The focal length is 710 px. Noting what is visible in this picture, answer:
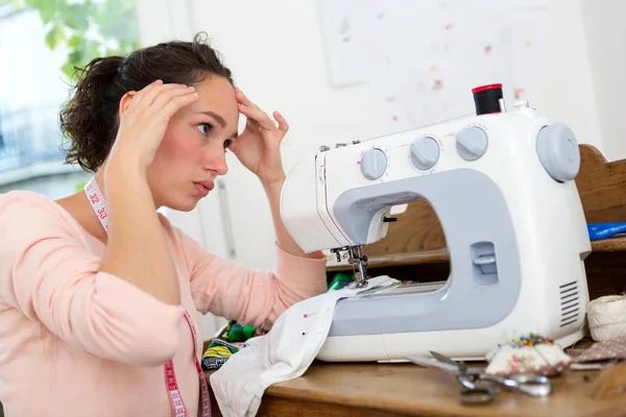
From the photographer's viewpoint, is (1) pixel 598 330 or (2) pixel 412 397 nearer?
(2) pixel 412 397

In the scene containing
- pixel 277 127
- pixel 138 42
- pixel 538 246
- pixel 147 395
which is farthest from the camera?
pixel 138 42

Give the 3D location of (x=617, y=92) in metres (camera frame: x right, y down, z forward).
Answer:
(0.72, -0.28, 1.69)

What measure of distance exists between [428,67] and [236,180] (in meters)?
0.74

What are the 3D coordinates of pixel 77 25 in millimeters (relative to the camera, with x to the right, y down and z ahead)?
(-832, -647, 2520)

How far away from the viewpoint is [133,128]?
45.2 inches

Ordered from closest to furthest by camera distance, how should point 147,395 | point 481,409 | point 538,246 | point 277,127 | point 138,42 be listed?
point 481,409 < point 538,246 < point 147,395 < point 277,127 < point 138,42

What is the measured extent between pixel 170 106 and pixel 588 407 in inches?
31.1

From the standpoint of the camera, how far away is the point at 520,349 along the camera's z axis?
93cm

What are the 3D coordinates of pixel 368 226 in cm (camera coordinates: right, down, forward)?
(10, 3, 125)

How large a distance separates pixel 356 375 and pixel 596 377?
0.38 m

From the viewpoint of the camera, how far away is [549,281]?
1034mm

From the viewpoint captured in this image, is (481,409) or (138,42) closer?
(481,409)

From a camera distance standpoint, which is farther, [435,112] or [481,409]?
[435,112]

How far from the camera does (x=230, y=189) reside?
234 cm

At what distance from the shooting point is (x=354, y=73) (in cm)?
211

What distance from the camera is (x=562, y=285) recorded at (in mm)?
1061

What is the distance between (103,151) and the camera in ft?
4.79

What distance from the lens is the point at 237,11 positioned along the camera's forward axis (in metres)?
2.30

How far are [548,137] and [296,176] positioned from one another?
446 millimetres

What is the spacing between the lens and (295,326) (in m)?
1.23

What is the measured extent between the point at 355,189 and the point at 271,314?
1.57 feet

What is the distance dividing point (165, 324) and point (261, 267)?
129 cm
